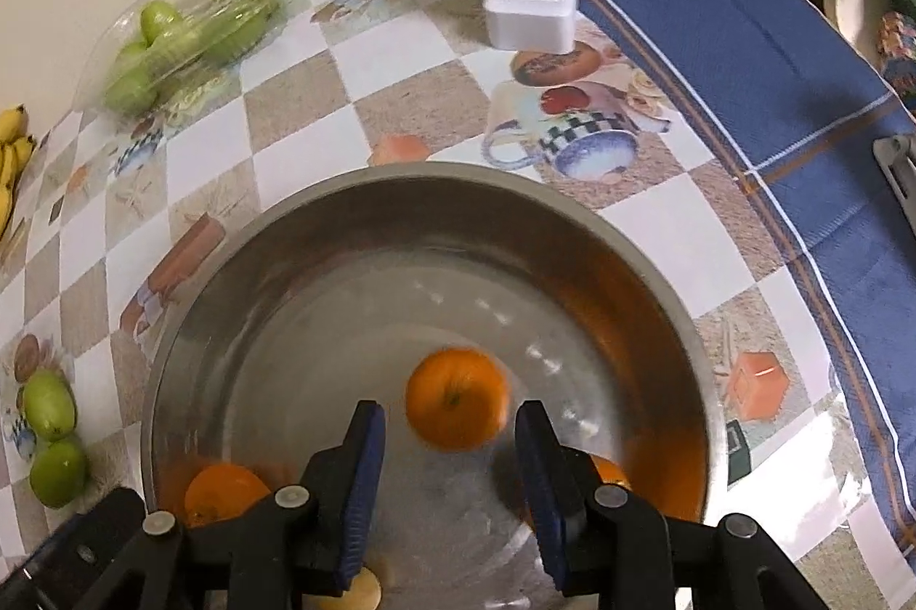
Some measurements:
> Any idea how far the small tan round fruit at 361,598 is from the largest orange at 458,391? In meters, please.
About 0.093 m.
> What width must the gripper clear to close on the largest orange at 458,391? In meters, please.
0.036 m
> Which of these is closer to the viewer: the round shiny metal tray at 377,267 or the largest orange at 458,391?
The largest orange is closer.
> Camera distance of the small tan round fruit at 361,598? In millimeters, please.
The small tan round fruit at 361,598 sits about 143 mm away.
